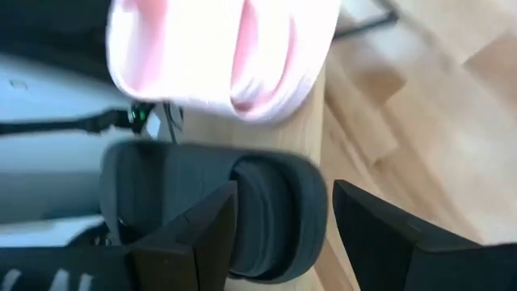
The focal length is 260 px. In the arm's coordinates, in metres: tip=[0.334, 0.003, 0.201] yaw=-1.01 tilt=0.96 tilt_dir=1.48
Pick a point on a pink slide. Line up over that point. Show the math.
Pink slide: pixel (223, 56)
Spot straight below the gripper: (442, 188)
Offset right in the image ≈ -0.062 m
Offset up in the image ≈ 0.085 m
Image right, in the arm's axes = (cos(yaw), sin(yaw)) = (cos(-1.01), sin(-1.01)) = (0.532, -0.847)
Image up, in the arm's axes = (-sin(yaw), cos(yaw)) = (0.847, 0.532)
Move = offset right × image right + offset up × image up = -0.062 × (0.532, -0.847) + 0.085 × (0.847, 0.532) = (0.039, 0.098) m
Target = tip + move = (0.334, 0.003) + (0.039, 0.098) = (0.373, 0.101) m
Length of the move = √(0.039² + 0.098²) = 0.105 m
Lined up before the move (within 0.02 m)? 0.105 ≥ 0.02, so no
